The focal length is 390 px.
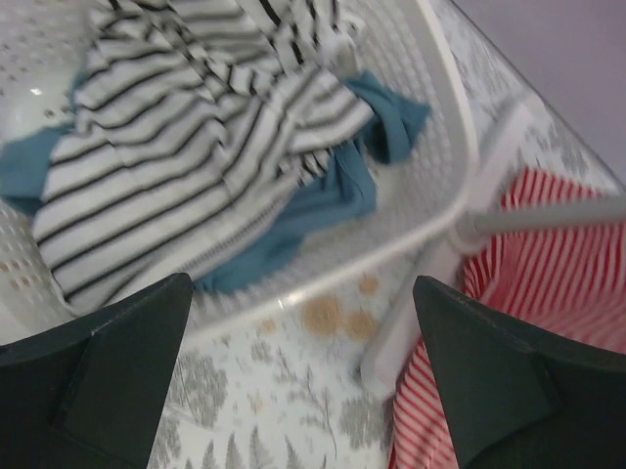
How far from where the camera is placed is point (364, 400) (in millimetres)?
358

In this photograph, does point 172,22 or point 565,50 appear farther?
point 565,50

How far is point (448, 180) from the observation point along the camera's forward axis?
0.320 m

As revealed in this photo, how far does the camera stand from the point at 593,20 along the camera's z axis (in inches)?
15.65

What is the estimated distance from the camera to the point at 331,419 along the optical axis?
345 mm

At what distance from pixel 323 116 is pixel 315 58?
0.153 feet

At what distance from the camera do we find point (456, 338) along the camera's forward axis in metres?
0.109

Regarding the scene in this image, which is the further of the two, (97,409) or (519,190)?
(519,190)

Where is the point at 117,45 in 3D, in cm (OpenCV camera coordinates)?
(-12.3, -12.7, 24.9)

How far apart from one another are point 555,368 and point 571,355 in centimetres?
1.1

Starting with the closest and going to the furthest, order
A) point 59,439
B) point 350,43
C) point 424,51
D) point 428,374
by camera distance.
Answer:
1. point 59,439
2. point 350,43
3. point 424,51
4. point 428,374

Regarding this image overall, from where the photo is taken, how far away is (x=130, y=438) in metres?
0.099

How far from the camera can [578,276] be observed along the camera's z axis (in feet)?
1.142

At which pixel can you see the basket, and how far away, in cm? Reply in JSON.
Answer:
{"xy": [458, 147], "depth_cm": 31.8}

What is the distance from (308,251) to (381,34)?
0.673 feet

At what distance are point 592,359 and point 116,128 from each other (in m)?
0.287

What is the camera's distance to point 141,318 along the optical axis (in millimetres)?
105

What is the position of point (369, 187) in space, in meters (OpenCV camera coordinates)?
(0.055, -0.044, 0.330)
